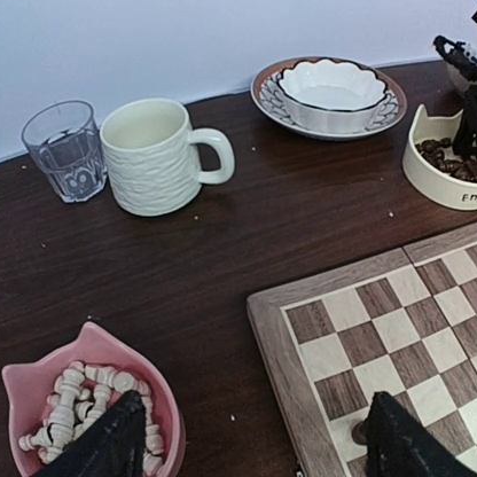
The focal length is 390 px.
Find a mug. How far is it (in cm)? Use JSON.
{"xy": [142, 170], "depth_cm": 34.5}
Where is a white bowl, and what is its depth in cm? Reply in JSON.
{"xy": [330, 98], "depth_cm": 50.1}
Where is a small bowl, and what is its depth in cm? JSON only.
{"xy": [28, 382], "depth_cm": 22.7}
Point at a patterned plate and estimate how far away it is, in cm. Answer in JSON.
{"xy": [267, 95], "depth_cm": 49.0}
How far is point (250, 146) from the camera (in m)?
0.465
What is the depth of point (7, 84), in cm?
42.6
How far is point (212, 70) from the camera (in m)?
0.540
